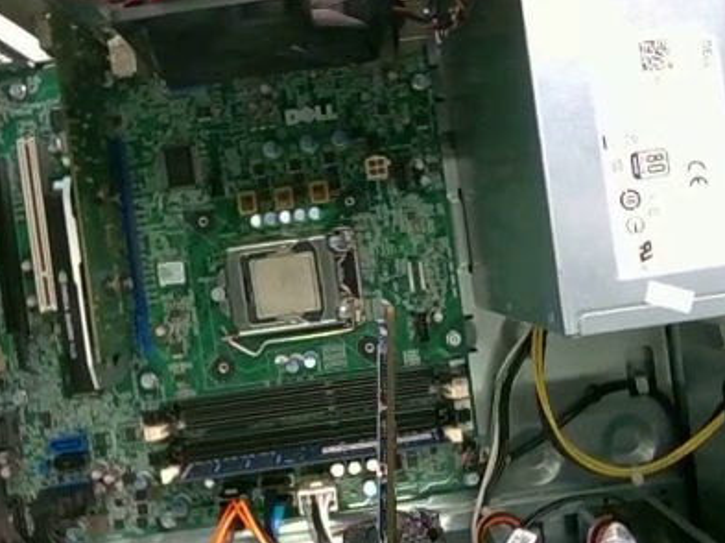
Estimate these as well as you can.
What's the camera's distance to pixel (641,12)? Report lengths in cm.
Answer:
roughly 23.4 cm
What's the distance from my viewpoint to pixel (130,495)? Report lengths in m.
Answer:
roughly 0.367 m
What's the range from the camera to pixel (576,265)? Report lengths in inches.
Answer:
roughly 9.2 in
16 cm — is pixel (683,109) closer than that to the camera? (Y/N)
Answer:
N
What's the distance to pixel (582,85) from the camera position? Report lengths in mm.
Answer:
roughly 234 mm
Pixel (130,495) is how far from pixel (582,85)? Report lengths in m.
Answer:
roughly 0.288 m
